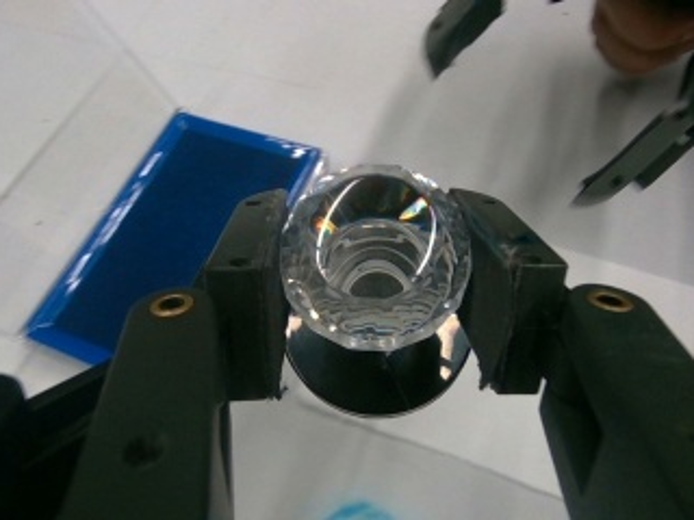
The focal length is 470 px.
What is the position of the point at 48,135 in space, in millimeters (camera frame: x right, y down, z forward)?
(-172, -72, 268)

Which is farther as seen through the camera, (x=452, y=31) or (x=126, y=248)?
(x=126, y=248)

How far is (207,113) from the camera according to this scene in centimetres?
27.0

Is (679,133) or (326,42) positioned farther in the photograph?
(326,42)

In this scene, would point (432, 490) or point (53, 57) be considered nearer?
point (432, 490)

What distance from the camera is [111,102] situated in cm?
27.8

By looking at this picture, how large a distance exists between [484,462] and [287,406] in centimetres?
8.1

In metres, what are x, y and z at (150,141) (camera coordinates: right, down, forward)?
(-0.110, -0.066, 0.263)

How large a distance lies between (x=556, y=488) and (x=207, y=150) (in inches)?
8.47

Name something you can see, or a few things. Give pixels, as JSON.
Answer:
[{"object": "round stamp", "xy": [376, 269]}]

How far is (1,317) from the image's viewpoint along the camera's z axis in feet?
0.71

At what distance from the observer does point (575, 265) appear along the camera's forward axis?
21.7 centimetres

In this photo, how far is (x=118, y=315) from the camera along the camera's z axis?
0.20 m

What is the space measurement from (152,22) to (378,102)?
0.17 metres

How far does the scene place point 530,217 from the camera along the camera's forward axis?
22.9cm

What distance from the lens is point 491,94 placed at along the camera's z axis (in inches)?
10.48

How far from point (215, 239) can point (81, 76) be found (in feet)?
0.55

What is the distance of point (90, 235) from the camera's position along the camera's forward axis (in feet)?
0.71
